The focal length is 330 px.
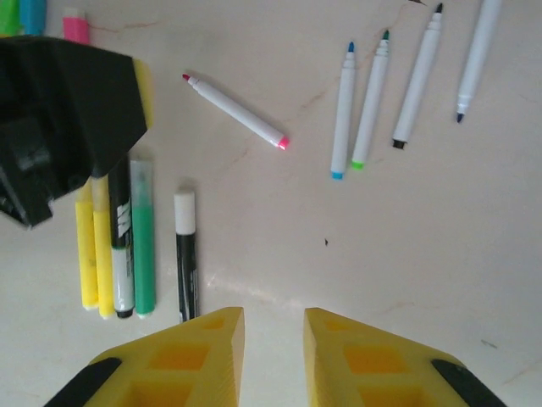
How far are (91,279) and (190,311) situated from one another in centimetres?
8.9

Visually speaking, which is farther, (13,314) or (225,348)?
(13,314)

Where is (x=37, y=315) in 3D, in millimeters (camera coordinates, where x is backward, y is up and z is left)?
(-312, -106, 220)

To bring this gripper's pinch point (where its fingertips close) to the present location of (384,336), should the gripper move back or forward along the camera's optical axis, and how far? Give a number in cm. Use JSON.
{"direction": "back", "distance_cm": 2.1}

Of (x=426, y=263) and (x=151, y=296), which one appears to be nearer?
(x=426, y=263)

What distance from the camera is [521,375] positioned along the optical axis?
0.252m

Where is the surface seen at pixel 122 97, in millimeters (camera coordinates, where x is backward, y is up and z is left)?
(-154, 49, 68)

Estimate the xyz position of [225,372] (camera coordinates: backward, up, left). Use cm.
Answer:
(-6.4, -3.2, 0.8)

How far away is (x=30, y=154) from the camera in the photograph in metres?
0.120

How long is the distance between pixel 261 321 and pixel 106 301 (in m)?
0.132

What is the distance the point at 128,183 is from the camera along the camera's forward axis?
0.255 m

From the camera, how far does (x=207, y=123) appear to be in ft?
0.794

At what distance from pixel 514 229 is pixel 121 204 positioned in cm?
28.4

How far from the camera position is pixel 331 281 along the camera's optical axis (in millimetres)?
257

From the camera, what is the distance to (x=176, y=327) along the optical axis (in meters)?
0.077

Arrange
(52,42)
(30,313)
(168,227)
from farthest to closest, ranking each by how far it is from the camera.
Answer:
(30,313)
(168,227)
(52,42)

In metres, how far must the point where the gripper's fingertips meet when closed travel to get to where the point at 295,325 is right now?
0.190

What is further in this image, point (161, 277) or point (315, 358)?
point (161, 277)

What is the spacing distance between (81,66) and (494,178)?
0.246m

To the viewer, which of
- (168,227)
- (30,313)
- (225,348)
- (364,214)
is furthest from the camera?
(30,313)

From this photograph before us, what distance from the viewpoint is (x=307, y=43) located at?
21.9 centimetres

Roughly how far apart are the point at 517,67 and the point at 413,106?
6.5 cm

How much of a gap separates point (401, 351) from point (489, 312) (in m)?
0.229

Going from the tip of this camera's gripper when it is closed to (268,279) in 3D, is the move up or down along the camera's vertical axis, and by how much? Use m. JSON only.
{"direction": "down", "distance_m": 0.027}

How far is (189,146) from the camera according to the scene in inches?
9.78

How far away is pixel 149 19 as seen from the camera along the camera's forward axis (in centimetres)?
23.1

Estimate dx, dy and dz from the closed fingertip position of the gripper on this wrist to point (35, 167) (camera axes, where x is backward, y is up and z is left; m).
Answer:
(-0.029, 0.047, 0.089)
